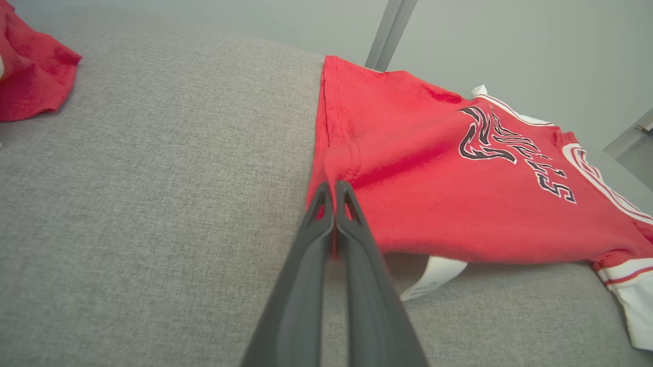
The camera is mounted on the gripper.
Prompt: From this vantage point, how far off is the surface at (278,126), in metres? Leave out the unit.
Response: 0.215

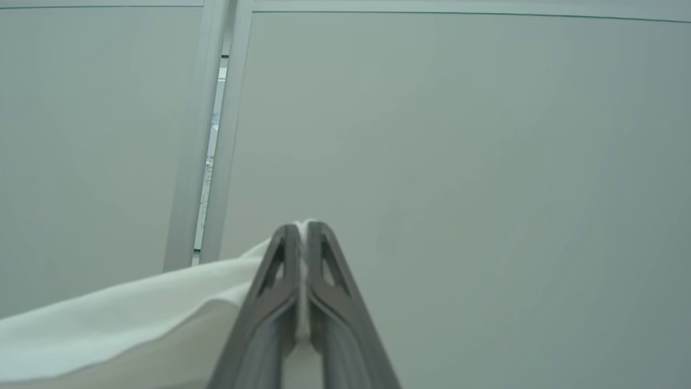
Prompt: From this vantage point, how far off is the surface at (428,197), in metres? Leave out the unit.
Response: 0.518

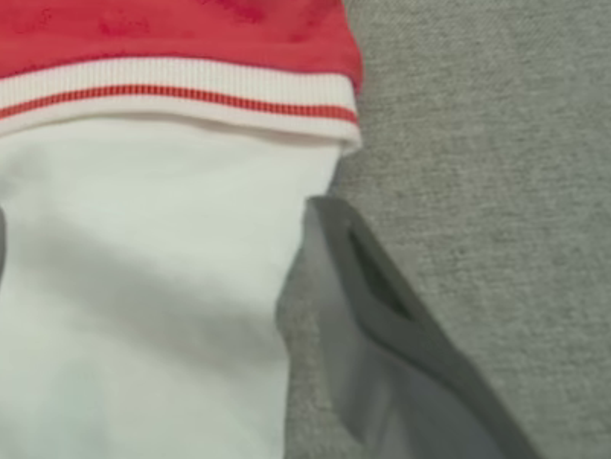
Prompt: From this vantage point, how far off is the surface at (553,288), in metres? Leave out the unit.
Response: 0.143

